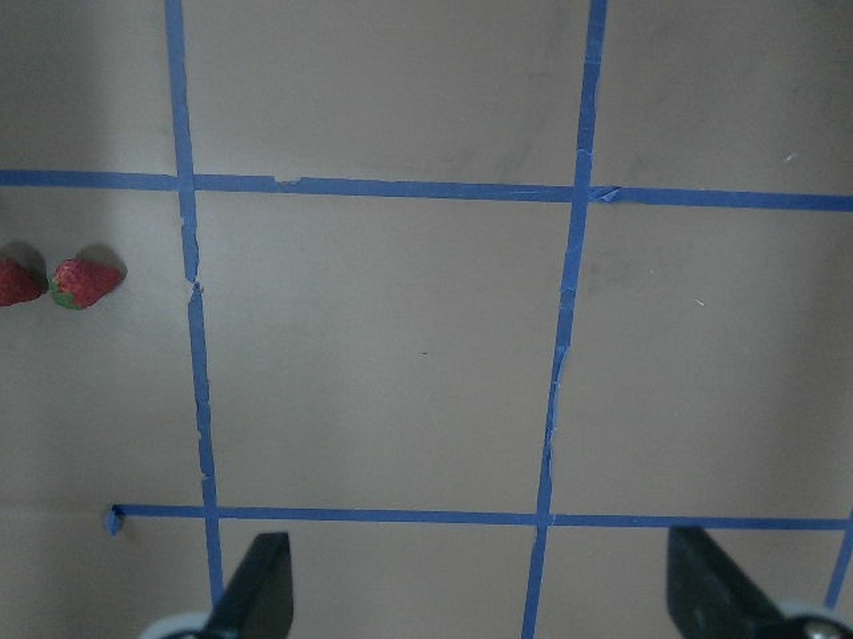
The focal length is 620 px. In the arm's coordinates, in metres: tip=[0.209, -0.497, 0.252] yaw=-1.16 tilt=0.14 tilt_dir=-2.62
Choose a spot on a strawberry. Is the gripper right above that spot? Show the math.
Strawberry: pixel (81, 282)
Going straight down, the gripper lands at: (443, 315)
Error right in the image ≈ -0.217 m
Error up in the image ≈ 0.032 m
Image right, in the arm's axes = (cos(yaw), sin(yaw)) = (cos(-1.16), sin(-1.16)) = (0.399, -0.917)
Image up, in the arm's axes = (-sin(yaw), cos(yaw)) = (0.917, 0.399)
Move = error right * image right + error up * image up = -0.217 * (0.399, -0.917) + 0.032 * (0.917, 0.399) = (-0.057, 0.212) m
New position = tip + move = (0.209, -0.497) + (-0.057, 0.212) = (0.152, -0.285) m
Length of the move = sqrt((-0.057)^2 + 0.212^2) = 0.220 m
Lined up (within 0.02 m)? 0.220 >= 0.02, so no
